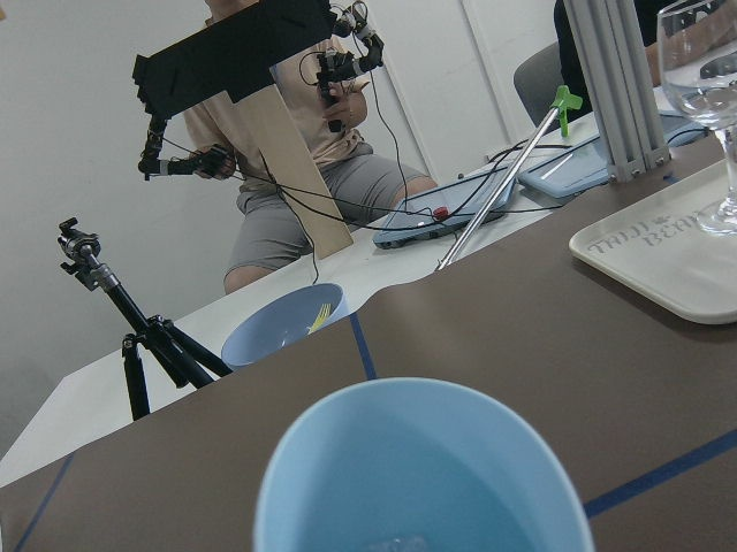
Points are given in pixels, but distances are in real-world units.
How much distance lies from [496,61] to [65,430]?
2232mm

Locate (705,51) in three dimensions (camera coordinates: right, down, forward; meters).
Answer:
(0.263, -0.179, 0.417)

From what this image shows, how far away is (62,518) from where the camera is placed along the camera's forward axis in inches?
21.77

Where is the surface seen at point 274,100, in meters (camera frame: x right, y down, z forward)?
(-0.199, -0.376, 1.127)

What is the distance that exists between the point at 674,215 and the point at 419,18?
2081 mm

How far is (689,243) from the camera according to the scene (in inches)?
19.05

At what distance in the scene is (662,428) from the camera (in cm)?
33.0

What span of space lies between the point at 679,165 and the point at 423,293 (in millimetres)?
334

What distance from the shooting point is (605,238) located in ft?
1.812

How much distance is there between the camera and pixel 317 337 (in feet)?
2.153

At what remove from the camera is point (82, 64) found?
212.3cm

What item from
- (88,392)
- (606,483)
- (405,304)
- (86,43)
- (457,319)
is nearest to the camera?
(606,483)

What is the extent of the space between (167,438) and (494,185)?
766 millimetres

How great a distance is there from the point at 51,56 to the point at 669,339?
7.974 feet

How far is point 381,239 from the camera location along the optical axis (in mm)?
1114

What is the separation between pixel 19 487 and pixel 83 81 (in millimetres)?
1949

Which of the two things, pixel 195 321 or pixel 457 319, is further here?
pixel 195 321

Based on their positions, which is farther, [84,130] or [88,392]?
[84,130]

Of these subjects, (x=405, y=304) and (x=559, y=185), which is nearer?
(x=405, y=304)

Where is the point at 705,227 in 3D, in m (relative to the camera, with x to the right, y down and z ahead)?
(0.307, -0.048, 0.488)

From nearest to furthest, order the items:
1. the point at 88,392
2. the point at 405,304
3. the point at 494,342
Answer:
the point at 494,342, the point at 405,304, the point at 88,392

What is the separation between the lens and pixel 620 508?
0.977 ft

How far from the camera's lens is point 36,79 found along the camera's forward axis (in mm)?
2109
